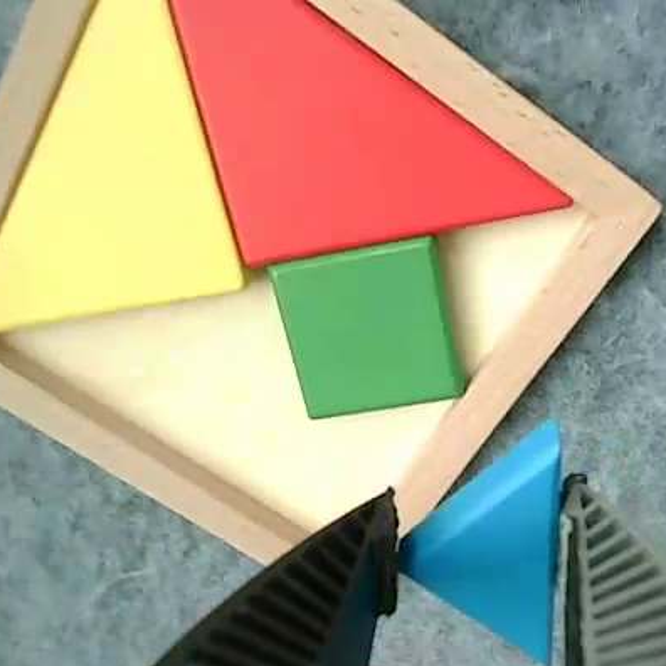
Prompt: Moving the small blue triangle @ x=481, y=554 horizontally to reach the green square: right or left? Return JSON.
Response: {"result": "left"}

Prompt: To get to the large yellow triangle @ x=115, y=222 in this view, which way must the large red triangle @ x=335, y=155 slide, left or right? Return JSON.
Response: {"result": "left"}

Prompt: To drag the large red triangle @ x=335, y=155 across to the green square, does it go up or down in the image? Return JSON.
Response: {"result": "down"}

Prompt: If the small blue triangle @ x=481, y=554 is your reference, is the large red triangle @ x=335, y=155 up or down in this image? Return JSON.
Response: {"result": "up"}

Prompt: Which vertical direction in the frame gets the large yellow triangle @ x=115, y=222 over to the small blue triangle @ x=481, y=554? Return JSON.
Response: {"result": "down"}

